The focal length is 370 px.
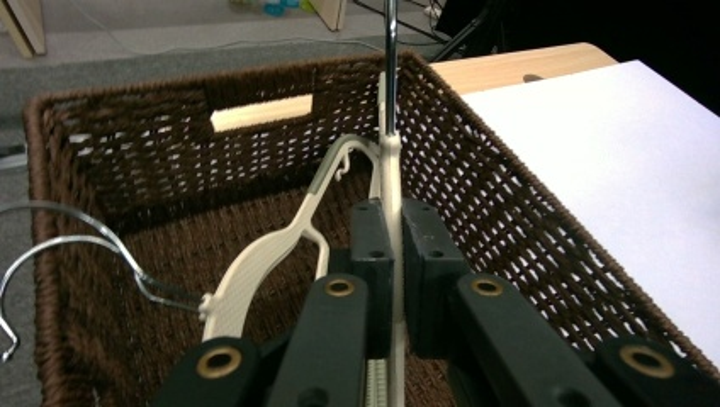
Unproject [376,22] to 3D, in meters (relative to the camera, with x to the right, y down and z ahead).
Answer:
(0.082, -0.938, 1.901)

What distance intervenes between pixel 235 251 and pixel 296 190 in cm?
7.7

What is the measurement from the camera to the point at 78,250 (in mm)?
180

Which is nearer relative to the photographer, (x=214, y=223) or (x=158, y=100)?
(x=158, y=100)

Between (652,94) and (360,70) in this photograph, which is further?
(652,94)

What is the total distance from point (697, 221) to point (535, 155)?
202 mm

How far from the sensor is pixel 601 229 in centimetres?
39.4

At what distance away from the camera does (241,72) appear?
9.58 inches

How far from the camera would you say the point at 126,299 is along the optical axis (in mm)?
250

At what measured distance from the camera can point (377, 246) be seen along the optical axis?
8.1cm

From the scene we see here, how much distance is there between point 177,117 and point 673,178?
22.71 inches

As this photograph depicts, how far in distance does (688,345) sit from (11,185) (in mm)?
1345

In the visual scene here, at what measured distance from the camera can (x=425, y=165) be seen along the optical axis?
32.2 centimetres

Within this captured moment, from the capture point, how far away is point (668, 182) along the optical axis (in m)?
0.47

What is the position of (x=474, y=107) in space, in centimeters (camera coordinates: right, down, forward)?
(15.0, -12.7, 48.4)

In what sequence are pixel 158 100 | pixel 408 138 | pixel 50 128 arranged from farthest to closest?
pixel 408 138 > pixel 158 100 > pixel 50 128

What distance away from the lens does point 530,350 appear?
5.4 centimetres

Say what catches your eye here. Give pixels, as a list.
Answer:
- slot handle [262, 111]
